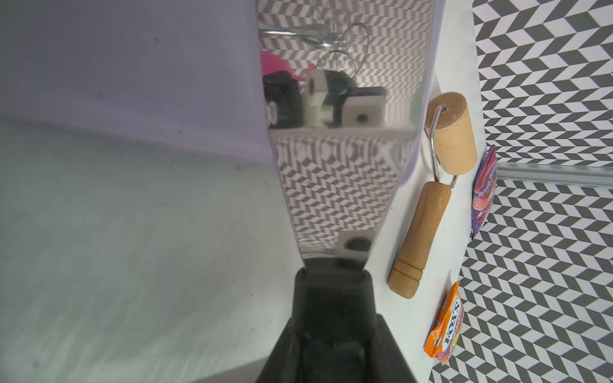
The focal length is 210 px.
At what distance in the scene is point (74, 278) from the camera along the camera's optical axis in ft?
0.227

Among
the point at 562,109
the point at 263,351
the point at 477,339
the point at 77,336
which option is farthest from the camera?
the point at 477,339

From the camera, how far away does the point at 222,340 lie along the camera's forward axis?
113 mm

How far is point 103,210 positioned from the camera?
0.071 m

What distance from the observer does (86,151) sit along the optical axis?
0.211 feet

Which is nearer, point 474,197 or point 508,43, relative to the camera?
point 508,43

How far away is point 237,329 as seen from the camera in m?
0.119

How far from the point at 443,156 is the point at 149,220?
0.893ft

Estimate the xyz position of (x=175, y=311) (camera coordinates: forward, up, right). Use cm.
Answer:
(9.5, -4.7, -6.2)

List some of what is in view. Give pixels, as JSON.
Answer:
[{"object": "shiny metal scraper", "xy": [332, 185]}]

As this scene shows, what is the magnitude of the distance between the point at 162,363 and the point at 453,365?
2.500 ft

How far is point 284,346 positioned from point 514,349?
0.750m

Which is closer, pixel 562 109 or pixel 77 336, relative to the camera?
pixel 77 336

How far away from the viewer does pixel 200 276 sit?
0.101 metres

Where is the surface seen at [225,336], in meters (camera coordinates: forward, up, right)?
(0.115, -0.069, -0.048)

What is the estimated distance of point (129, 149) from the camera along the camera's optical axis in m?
0.071

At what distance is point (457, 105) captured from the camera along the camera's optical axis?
206mm

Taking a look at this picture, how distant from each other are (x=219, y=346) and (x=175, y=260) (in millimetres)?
53
